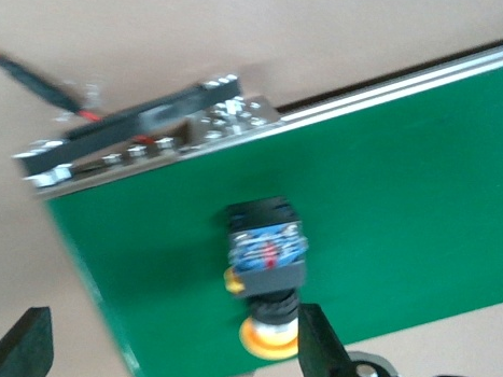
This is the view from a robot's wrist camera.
What's the lateral misalignment of the yellow-capped button at <264, 265> relative to the jaws?
[a] 3.9 centimetres to the left [b] 3.9 centimetres to the right

[b] 3.9 centimetres to the right

How far ahead, along the approach direction, is the yellow-capped button at <264, 265> from the gripper fingers?
[a] 2.1 centimetres [b] 3.5 centimetres

[b] 3.5 centimetres

